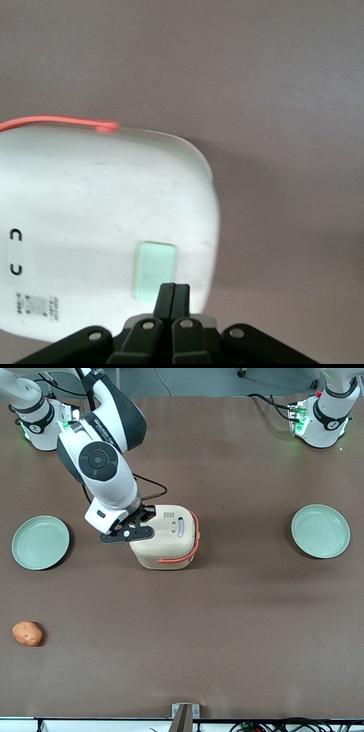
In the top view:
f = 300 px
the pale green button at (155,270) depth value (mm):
197
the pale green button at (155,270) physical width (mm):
28
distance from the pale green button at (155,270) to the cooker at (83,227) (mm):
54
